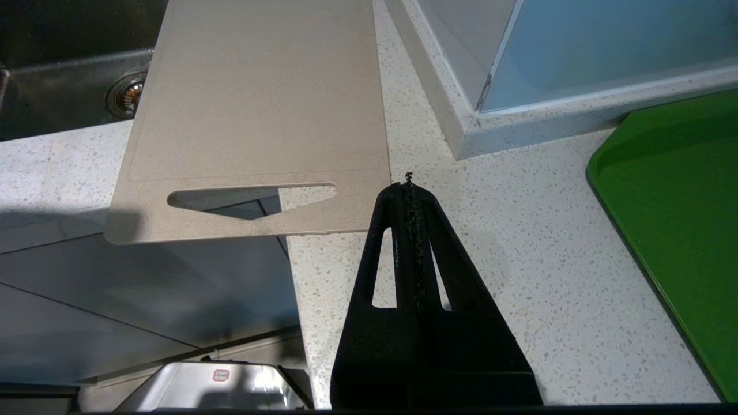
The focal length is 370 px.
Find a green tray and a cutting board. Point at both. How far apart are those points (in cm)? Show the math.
Green tray: at (662, 169), depth ≈ 36.4 cm
Cutting board: at (260, 116), depth ≈ 38.3 cm
Gap in the image plane ≈ 40.7 cm
Depth gap = 38.3 − 36.4 = 1.9 cm
Total distance = √(gap in the image plane² + depth gap²) = √(40.7² + 1.9²) = 40.7 cm
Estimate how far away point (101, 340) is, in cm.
72.9
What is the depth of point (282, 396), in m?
0.82
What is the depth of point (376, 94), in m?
0.40
